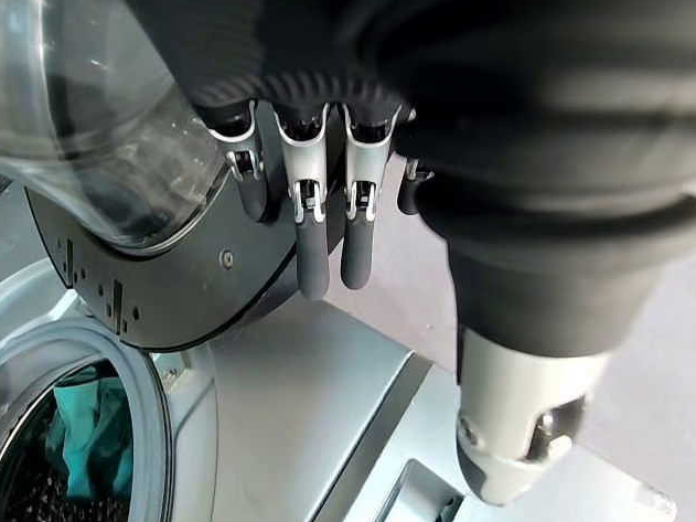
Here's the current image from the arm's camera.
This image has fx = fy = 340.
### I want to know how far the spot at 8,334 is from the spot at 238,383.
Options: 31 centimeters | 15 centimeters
31 centimeters

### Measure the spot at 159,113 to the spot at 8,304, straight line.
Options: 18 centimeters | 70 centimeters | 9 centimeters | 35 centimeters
35 centimeters

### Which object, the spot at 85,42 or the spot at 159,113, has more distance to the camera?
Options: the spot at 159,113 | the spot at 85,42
the spot at 159,113

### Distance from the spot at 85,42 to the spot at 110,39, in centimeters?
1 centimeter.

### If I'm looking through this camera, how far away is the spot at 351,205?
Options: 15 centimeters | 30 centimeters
15 centimeters

